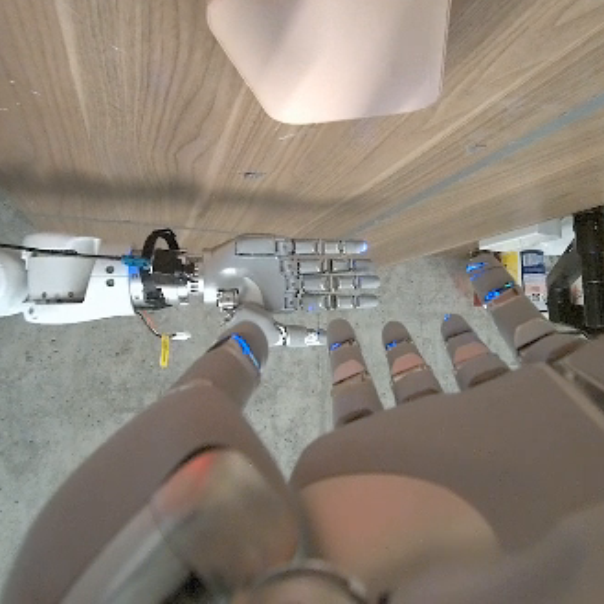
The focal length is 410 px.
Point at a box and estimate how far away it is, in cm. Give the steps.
Position in the image: (327, 26)
Edges: (212, 33), (447, 33)
Size in the image = 447 − 212 = 235 px
True size ≈ 9.7 cm
Depth = focal length × true size ÷ size in the image = 410 × 9.7 ÷ 235 = 16.9 cm
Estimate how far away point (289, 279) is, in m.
0.50
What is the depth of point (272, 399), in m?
0.94
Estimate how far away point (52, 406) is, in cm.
76.1
